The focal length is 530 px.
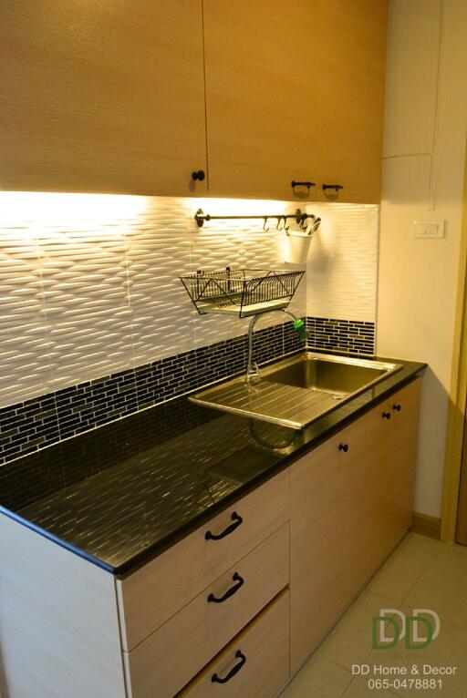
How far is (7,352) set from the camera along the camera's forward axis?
1.41 m

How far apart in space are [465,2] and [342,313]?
1.33 metres

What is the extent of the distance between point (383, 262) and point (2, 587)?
1.95 meters

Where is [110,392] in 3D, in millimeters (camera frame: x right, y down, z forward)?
(-394, 139, 1702)

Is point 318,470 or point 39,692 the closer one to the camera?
point 39,692

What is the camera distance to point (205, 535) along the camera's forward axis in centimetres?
122

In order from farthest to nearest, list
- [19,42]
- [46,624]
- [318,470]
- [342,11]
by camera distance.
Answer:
[342,11], [318,470], [46,624], [19,42]

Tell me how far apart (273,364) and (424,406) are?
2.39ft

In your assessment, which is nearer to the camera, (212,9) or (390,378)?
(212,9)

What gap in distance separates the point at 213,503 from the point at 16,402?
0.63m

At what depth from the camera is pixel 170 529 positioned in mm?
1111

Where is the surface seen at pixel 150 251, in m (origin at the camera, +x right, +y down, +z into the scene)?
(-0.28, -0.32, 1.76)

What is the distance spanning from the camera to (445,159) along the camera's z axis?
220 cm

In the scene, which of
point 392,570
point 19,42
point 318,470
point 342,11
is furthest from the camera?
point 392,570

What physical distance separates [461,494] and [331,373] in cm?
81

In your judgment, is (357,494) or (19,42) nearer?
(19,42)

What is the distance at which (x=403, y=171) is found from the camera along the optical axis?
2.30 metres

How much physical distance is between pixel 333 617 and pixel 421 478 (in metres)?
0.87

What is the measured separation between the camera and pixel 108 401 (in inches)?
66.9

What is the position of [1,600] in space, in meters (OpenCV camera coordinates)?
(-0.59, 0.64, 1.35)

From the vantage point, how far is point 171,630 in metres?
1.18

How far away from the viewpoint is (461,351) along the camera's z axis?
90.0 inches

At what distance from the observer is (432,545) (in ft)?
8.14
